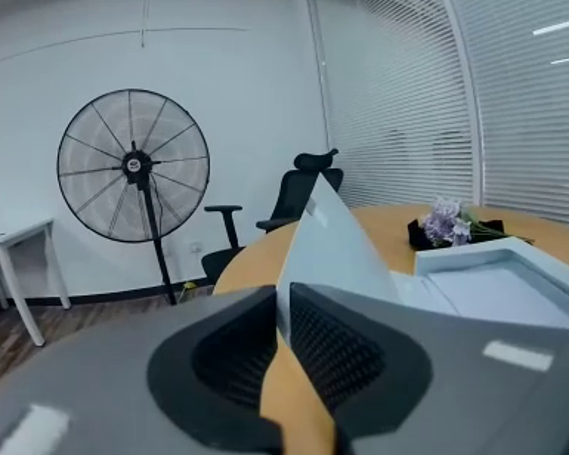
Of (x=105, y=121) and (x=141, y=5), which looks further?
(x=141, y=5)

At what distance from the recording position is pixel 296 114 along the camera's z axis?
1.643 meters

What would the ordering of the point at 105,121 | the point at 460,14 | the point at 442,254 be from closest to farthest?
1. the point at 442,254
2. the point at 460,14
3. the point at 105,121

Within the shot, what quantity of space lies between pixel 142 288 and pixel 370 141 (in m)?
1.975

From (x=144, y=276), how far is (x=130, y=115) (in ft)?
4.083

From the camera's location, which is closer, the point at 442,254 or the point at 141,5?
the point at 442,254

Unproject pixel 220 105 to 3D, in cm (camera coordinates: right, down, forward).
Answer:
(-48.4, -89.8, 146.0)

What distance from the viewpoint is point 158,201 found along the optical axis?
108.1 centimetres

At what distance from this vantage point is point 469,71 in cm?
57.1

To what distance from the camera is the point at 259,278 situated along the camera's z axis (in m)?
0.520

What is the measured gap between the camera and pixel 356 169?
141.0cm

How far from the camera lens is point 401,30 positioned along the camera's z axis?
29.41 inches

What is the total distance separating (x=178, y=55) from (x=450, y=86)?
1777 mm

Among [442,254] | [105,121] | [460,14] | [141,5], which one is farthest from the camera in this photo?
[141,5]

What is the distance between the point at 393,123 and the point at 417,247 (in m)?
0.816

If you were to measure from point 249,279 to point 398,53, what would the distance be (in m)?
1.214

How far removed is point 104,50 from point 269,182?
5.540 ft

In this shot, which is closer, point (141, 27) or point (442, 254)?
point (442, 254)

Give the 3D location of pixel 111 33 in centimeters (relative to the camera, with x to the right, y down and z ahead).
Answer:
(-135.7, -140.1, 101.5)

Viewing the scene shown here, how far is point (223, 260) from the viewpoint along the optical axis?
123.3cm

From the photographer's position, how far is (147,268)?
1604 mm

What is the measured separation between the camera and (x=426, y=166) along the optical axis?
3.040 ft

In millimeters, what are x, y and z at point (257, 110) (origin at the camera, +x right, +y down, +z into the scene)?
(-209, -900, 1547)
